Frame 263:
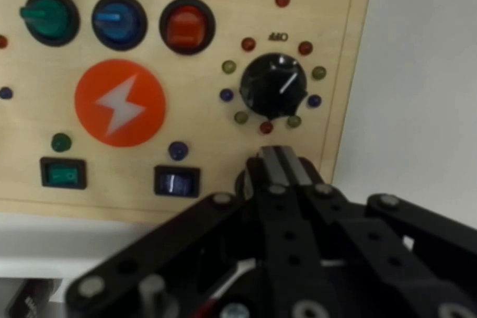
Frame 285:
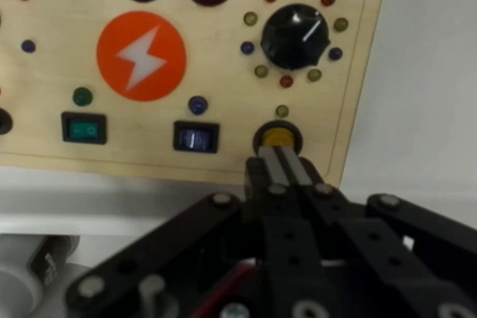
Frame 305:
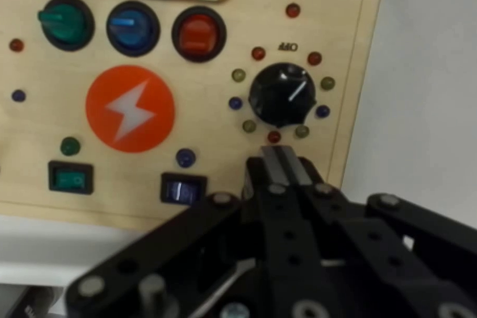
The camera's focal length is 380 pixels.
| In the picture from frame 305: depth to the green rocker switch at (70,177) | 18.0 centimetres. |
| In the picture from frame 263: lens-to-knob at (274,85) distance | 15.0 centimetres. |
